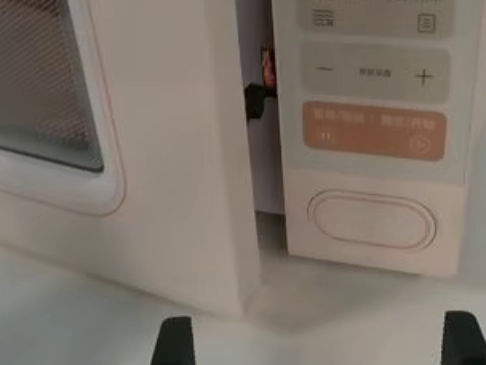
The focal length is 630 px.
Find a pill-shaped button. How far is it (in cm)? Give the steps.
Pixel: (373, 220)
Endpoints: (308, 212), (436, 227)
Span in the image = sqrt((436 - 308)**2 + (227 - 212)**2) = 129 px
True span ~ 5.6 cm
Depth = focal length * true span / span in the image = 630 * 5.6 / 129 = 27.3 cm
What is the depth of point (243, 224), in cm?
24.6
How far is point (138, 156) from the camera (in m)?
0.239
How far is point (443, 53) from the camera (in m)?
0.232
